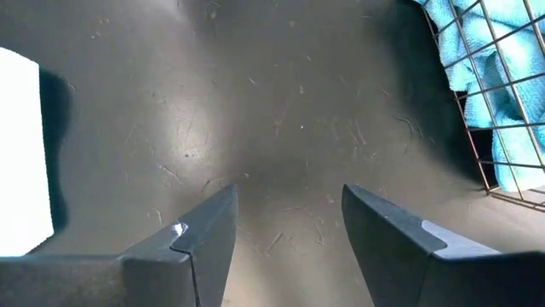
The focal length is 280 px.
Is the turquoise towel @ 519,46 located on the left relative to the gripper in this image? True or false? False
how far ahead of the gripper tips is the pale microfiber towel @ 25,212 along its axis About 64 mm
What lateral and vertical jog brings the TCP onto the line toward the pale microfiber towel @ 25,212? 177 mm to the left, 48 mm down
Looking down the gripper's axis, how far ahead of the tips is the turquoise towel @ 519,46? About 89 mm
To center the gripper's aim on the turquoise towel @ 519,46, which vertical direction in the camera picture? Up
